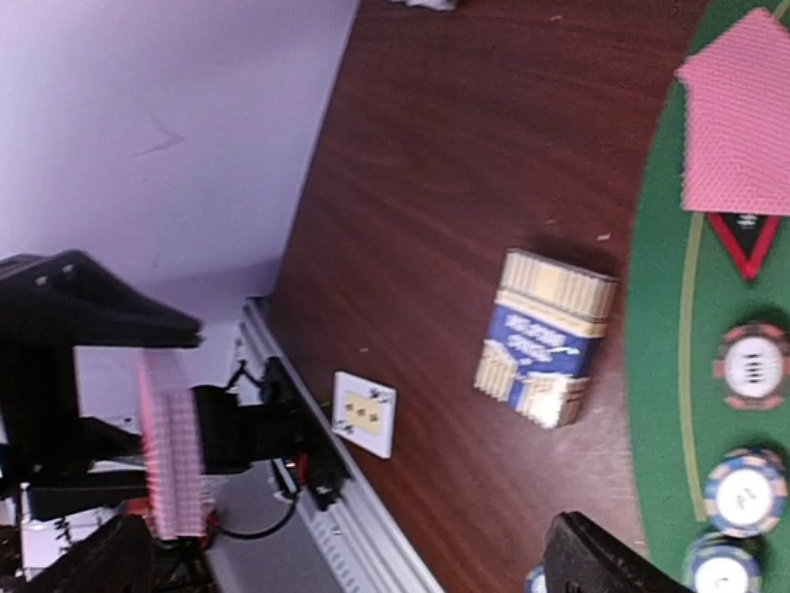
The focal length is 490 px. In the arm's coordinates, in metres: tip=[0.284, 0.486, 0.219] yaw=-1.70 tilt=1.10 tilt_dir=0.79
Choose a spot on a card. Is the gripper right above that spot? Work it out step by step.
Card: at (364, 402)
Where the gripper would land: (680, 427)
Offset right in the picture ≈ -0.284 m
Offset up in the picture ≈ 0.007 m
Picture right, in the arm's axes = (cos(yaw), sin(yaw)) = (cos(-1.70), sin(-1.70)) = (-0.129, -0.992)
Picture up, in the arm's axes = (-sin(yaw), cos(yaw)) = (0.992, -0.129)
Move = offset right × picture right + offset up × picture up = -0.284 × (-0.129, -0.992) + 0.007 × (0.992, -0.129) = (0.044, 0.281) m
Target = tip + move = (0.284, 0.486) + (0.044, 0.281) = (0.328, 0.767) m
Length of the move = √(0.044² + 0.281²) = 0.284 m
Lined up (within 0.02 m)? 0.284 ≥ 0.02, so no
